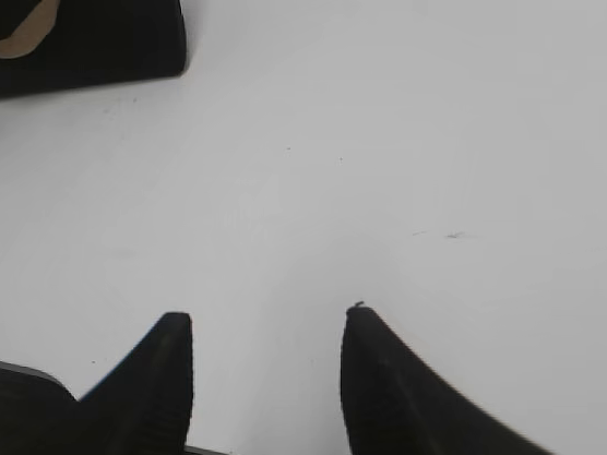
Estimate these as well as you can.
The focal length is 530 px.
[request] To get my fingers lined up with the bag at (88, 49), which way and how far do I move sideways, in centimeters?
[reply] 14.1 left
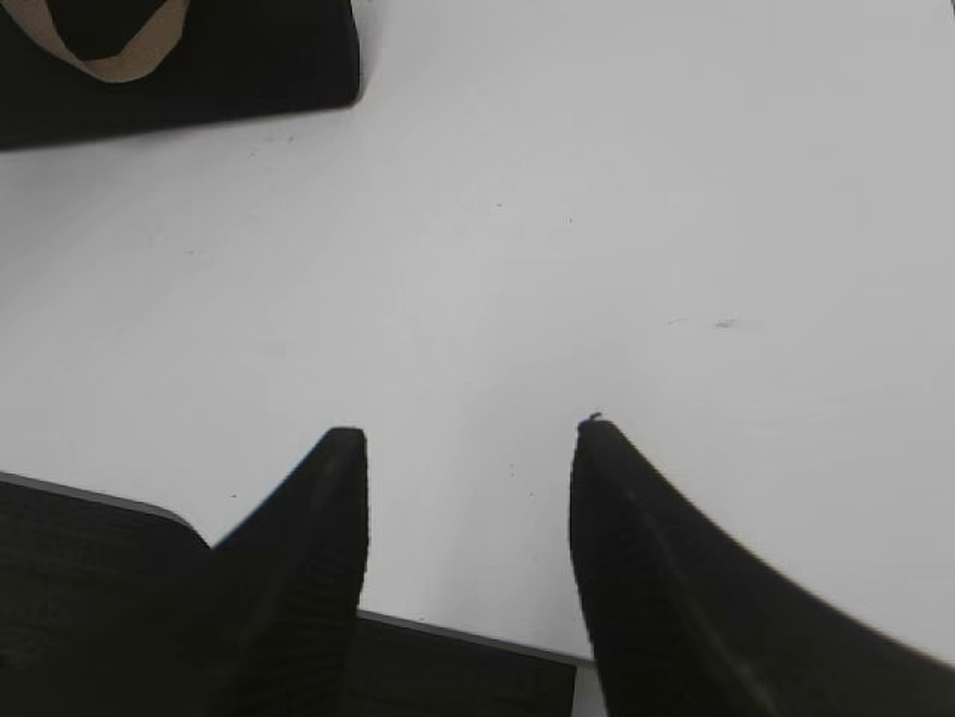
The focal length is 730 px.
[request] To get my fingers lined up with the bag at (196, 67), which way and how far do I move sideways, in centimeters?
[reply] 15.6 left
